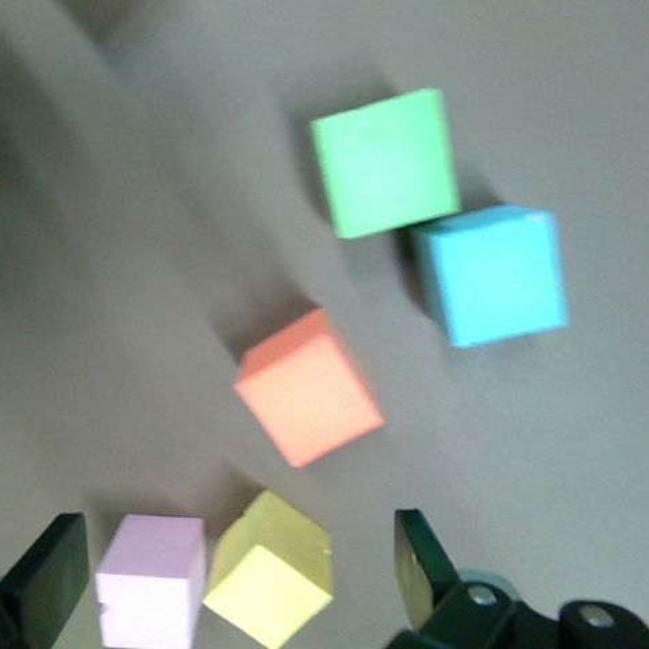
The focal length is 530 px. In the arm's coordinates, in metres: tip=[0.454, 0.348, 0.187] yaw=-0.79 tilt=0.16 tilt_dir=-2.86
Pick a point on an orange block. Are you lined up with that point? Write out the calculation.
Orange block: at (302, 386)
Where the gripper would land: (272, 374)
Error right in the image ≈ 0.017 m
Error up in the image ≈ -0.007 m
Image right, in the arm's axes = (cos(yaw), sin(yaw)) = (cos(-0.79), sin(-0.79)) = (0.704, -0.710)
Image up, in the arm's axes = (-sin(yaw), cos(yaw)) = (0.710, 0.704)
Move = error right · image right + error up · image up = 0.017 · (0.704, -0.710) + (-0.007) · (0.710, 0.704) = (0.007, -0.017) m
Goal = tip + move = (0.454, 0.348) + (0.007, -0.017) = (0.461, 0.331) m
Length of the move = √(0.007² + (-0.017)²) = 0.018 m
Lined up (within 0.02 m)? 0.018 < 0.02, so yes
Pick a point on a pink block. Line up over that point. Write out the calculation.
Pink block: at (152, 573)
Where the gripper would land: (272, 374)
Error right in the image ≈ -0.078 m
Error up in the image ≈ -0.135 m
Image right, in the arm's axes = (cos(yaw), sin(yaw)) = (cos(-0.79), sin(-0.79)) = (0.704, -0.710)
Image up, in the arm's axes = (-sin(yaw), cos(yaw)) = (0.710, 0.704)
Move = error right · image right + error up · image up = -0.078 · (0.704, -0.710) + (-0.135) · (0.710, 0.704) = (-0.151, -0.040) m
Goal = tip + move = (0.454, 0.348) + (-0.151, -0.040) = (0.303, 0.308) m
Length of the move = √((-0.151)² + (-0.040)²) = 0.156 m
Lined up to begin with (within 0.02 m)? 0.156 ≥ 0.02, so no
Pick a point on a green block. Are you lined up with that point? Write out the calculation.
Green block: at (386, 161)
Where the gripper would land: (272, 374)
Error right in the image ≈ 0.057 m
Error up in the image ≈ 0.112 m
Image right, in the arm's axes = (cos(yaw), sin(yaw)) = (cos(-0.79), sin(-0.79)) = (0.704, -0.710)
Image up, in the arm's axes = (-sin(yaw), cos(yaw)) = (0.710, 0.704)
Move = error right · image right + error up · image up = 0.057 · (0.704, -0.710) + 0.112 · (0.710, 0.704) = (0.120, 0.038) m
Goal = tip + move = (0.454, 0.348) + (0.120, 0.038) = (0.574, 0.386) m
Length of the move = √(0.120² + 0.038²) = 0.126 m
Lined up (within 0.02 m)? 0.126 ≥ 0.02, so no
